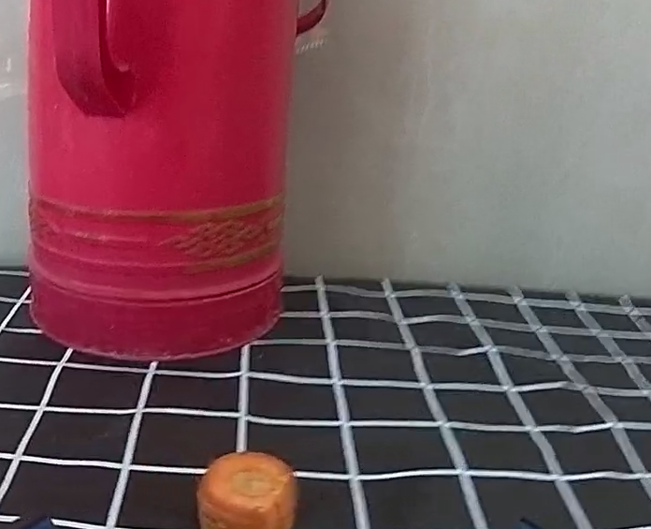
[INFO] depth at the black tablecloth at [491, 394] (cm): 33.6
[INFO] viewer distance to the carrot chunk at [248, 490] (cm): 21.7
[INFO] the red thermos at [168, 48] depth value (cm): 29.0
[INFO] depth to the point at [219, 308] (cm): 34.4
